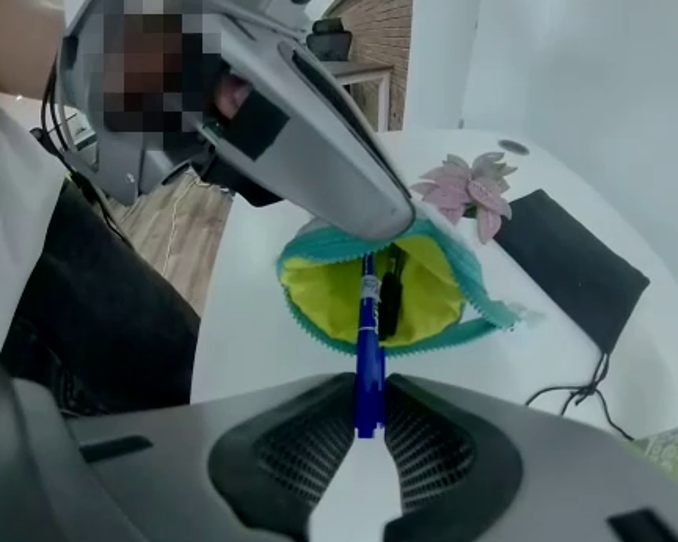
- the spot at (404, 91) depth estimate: 115.3 centimetres
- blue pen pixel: (371, 352)
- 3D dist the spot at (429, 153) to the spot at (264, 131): 37.2 centimetres
